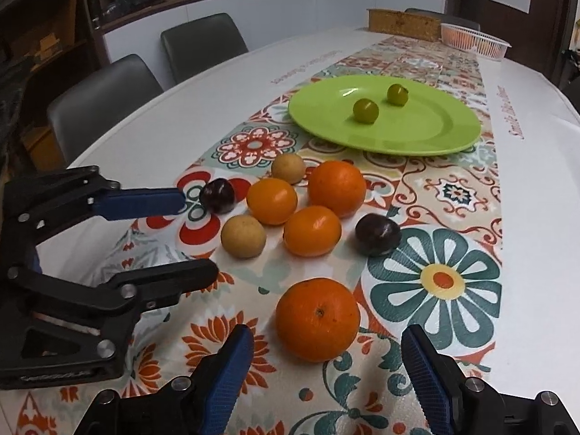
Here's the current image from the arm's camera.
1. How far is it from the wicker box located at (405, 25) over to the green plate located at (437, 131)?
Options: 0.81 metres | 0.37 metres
0.81 metres
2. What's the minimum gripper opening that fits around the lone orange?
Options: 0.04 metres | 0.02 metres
0.04 metres
